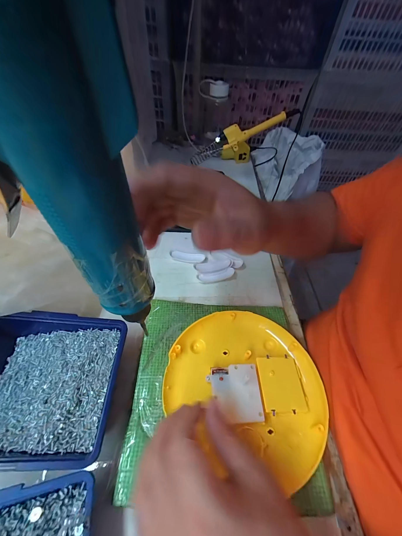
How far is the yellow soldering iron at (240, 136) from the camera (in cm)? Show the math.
Edge pixels: (222, 149), (297, 108)
Actual size across the line of sight ≈ 20.1 cm
Size in pixels = sqrt((297 - 222)^2 + (149 - 108)^2) = 85 px
Focal length ≈ 210 px
Depth = focal length * actual size / size in pixels = 210 * 20.1 / 85 = 49.7 cm
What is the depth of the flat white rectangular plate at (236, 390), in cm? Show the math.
Edge pixels: (236, 364), (236, 423)
Actual size across the line of sight ≈ 6.8 cm
Size in pixels = 423 - 364 = 59 px
Depth = focal length * actual size / size in pixels = 210 * 6.8 / 59 = 24.2 cm
